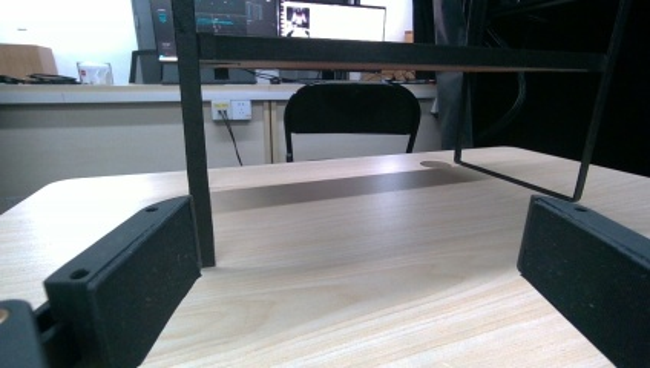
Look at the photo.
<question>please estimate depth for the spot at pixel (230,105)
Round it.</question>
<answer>1.48 m</answer>
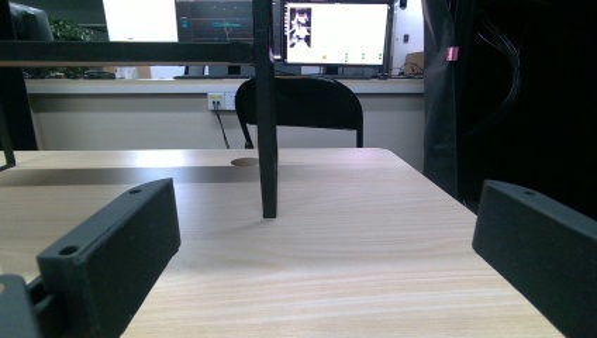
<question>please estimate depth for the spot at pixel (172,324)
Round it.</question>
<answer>0.19 m</answer>
